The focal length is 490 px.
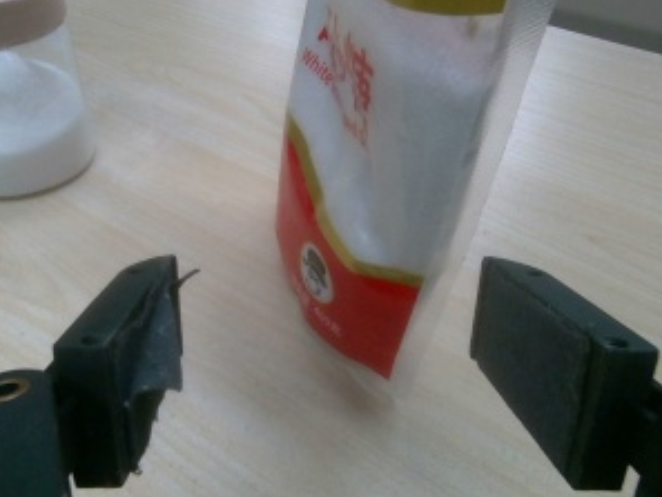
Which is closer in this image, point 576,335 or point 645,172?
point 576,335

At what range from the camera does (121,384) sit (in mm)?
67

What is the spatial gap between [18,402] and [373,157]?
0.099 metres

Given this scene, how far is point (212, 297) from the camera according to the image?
20.4 centimetres

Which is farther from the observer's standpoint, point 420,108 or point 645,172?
point 645,172

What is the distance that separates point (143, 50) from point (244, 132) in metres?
0.138

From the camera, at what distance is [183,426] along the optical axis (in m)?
0.162

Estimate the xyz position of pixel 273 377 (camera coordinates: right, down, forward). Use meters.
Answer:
(-0.022, 0.049, 0.180)

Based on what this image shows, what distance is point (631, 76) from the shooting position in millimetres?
414

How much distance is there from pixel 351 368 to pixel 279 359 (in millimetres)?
28

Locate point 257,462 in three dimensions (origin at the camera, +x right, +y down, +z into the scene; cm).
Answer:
(-2.4, 7.1, 15.8)

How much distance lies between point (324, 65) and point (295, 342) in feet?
0.341

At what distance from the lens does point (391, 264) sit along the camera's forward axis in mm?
141

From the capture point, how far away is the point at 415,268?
13.9 centimetres

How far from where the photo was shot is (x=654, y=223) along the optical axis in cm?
27.7

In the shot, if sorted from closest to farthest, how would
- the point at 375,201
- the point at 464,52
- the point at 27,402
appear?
the point at 27,402 < the point at 464,52 < the point at 375,201

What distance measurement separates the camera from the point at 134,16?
0.404 m

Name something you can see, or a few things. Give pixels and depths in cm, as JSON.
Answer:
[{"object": "jar", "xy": [1, 99], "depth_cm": 19.9}, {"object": "pouch", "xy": [391, 177], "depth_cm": 12.7}]
